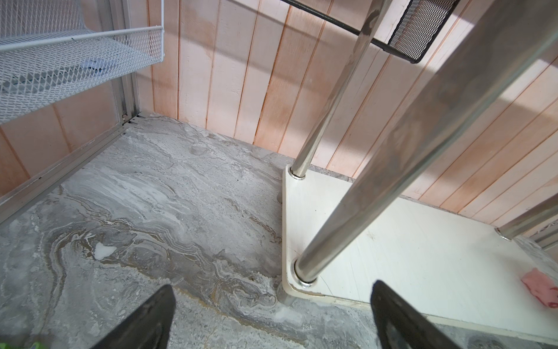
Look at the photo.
From the lens, pixel (133, 163) is about 320 millimetres away.
The extra depth of pixel (218, 40) over pixel (91, 199) is 122 millimetres.
The z-distance from the camera to pixel (472, 260) is 317 millimetres.
Pixel (486, 198) is at a depth of 555 millimetres.
The actual distance between pixel (464, 253) and pixel (472, 260) is close to 14 millimetres.
The camera depth at pixel (172, 146) is 377 millimetres.
Relative to the camera, pixel (464, 253) sits at a depth of 324 millimetres.
